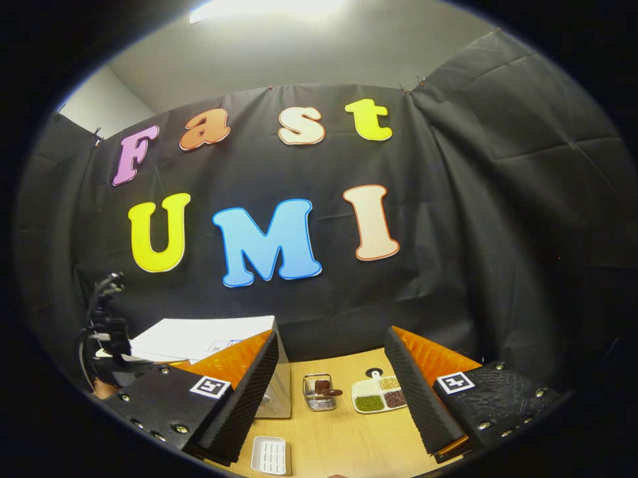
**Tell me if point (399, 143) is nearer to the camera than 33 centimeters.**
no

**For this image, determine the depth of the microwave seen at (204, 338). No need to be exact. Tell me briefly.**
About 43 centimeters from the camera.

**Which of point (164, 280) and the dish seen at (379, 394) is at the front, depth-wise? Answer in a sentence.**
It looks like the dish seen at (379, 394) is nearer.

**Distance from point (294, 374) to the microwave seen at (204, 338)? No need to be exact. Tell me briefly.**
Approximately 32 centimeters.

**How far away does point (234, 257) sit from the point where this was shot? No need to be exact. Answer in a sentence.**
Point (234, 257) sits about 68 centimeters away.

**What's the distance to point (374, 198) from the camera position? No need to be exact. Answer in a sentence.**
It's roughly 75 centimeters from the lens.

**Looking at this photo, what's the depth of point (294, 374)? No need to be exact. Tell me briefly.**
55 centimeters or so.

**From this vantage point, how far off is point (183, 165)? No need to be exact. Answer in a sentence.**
It's 66 centimeters away.

